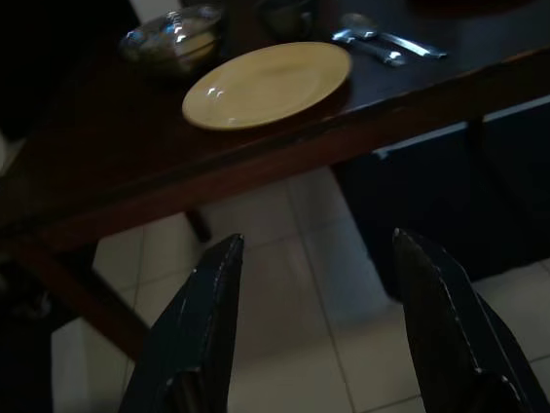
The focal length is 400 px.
- Give me the direct distance from pixel x=242, y=62 to the yellow plate at pixel x=267, y=84. Measure in centimeters. Digits only.
= 8.0
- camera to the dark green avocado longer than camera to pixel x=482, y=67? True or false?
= dark green avocado not visible
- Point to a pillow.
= can't see any pillow
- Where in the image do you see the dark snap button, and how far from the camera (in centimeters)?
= not in view
